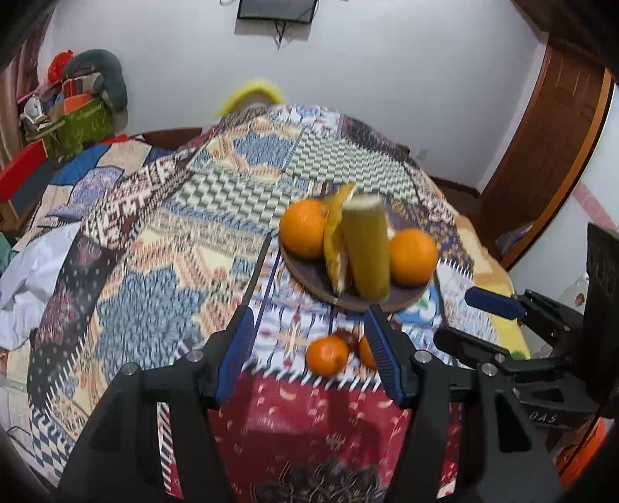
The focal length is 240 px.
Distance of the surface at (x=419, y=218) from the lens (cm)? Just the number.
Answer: 37.9
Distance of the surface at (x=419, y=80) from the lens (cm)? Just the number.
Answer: 115.2
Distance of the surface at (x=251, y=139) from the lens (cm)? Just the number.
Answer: 46.1
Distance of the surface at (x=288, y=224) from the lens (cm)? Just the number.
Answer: 24.2
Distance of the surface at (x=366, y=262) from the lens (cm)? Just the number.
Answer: 20.5
